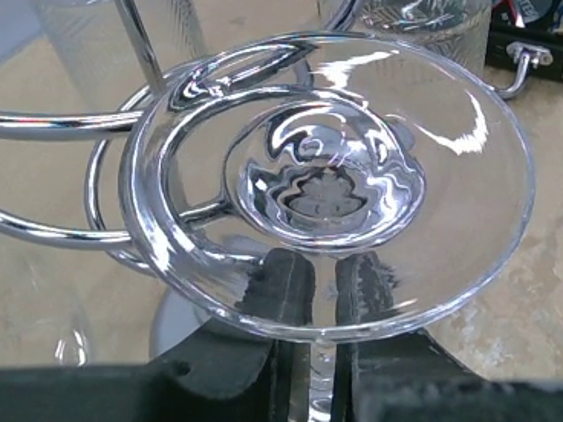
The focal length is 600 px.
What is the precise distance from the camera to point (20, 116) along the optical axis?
0.133 metres

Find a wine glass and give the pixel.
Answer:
[328, 181]

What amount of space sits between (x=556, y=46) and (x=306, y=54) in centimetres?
38.3

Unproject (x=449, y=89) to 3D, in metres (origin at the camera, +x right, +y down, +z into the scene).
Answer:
(0.031, -0.023, 0.108)

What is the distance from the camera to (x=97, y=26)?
258 mm

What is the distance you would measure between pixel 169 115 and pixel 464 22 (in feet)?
0.455

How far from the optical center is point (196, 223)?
0.101 m

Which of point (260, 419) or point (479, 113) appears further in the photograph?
point (479, 113)

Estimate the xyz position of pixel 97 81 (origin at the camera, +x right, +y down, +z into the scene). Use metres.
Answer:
(-0.084, -0.060, 0.281)

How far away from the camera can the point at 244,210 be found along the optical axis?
0.105 m

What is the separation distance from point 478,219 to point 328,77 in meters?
0.041

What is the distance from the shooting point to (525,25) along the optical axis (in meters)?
0.476

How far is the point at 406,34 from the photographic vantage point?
0.207 m

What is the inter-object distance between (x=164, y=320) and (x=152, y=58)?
0.625 feet

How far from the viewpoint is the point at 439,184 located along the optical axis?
103 millimetres

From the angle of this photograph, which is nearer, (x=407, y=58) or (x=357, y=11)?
(x=407, y=58)

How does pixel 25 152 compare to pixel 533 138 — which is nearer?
pixel 533 138

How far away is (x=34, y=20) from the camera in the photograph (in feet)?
2.092
